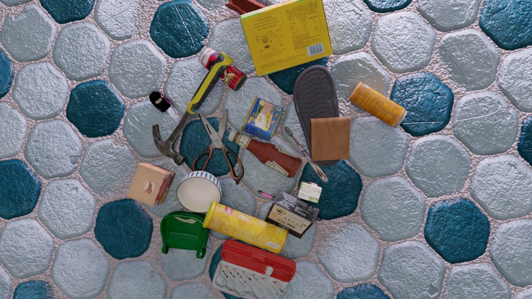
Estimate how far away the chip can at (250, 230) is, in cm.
98.4
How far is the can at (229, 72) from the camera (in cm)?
104.1
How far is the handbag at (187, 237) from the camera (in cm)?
102.1
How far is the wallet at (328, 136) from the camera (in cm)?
97.8
